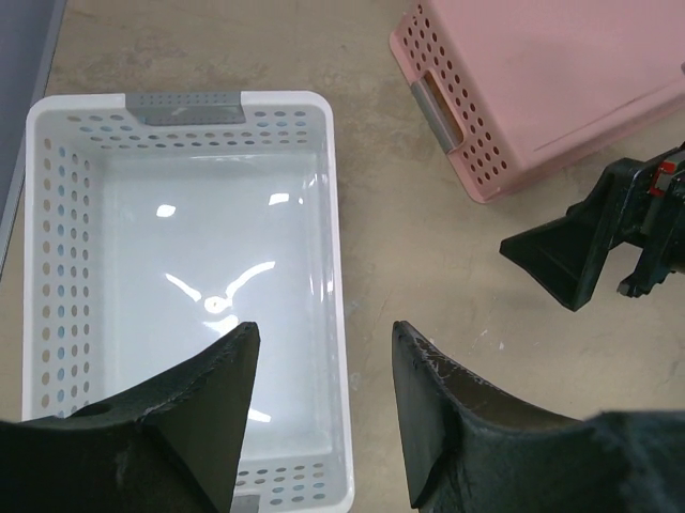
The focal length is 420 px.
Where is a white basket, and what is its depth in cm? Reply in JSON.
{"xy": [179, 227], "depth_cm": 37.1}
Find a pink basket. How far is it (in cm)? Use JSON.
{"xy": [524, 84], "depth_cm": 35.6}
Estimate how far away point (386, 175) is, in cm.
42.2
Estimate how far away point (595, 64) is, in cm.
36.3
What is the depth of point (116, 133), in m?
0.321
